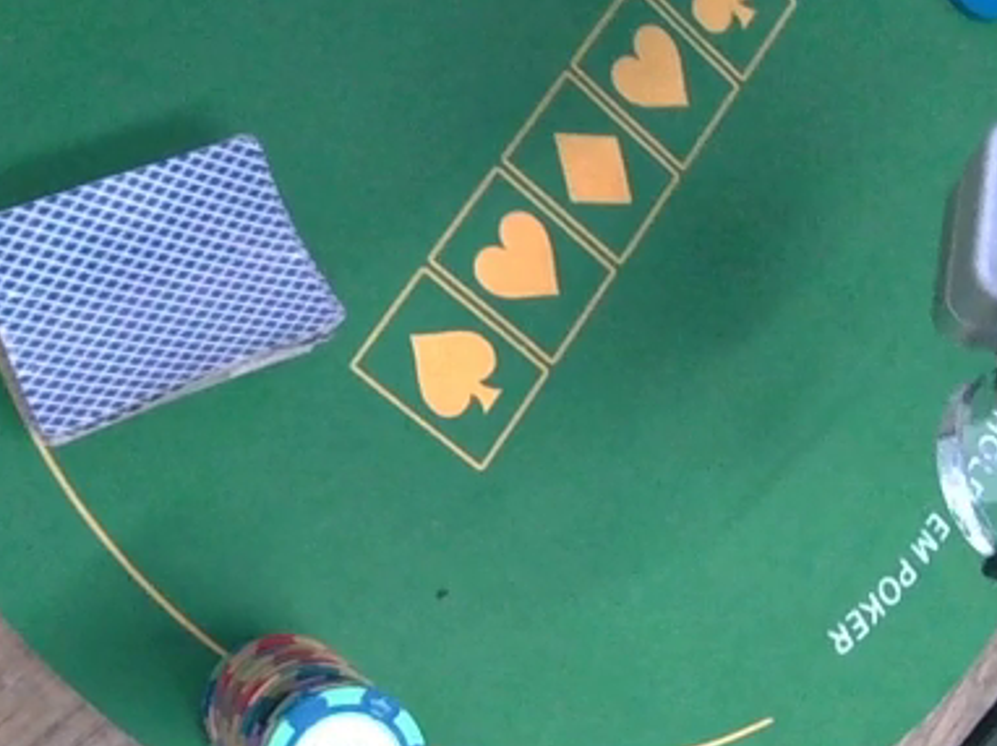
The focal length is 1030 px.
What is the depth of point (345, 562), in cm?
32.2
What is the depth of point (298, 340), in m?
0.283
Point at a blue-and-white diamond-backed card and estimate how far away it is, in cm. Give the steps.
Pixel: (137, 288)
Edges: (110, 178), (192, 390)
Apparent size = √((192 − 110)² + (390 − 178)²) = 227 px
Actual size ≈ 6.2 cm
Distance from the camera = focal length × actual size / apparent size = 1030 × 6.2 / 227 = 28.1 cm
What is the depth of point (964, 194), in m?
0.206
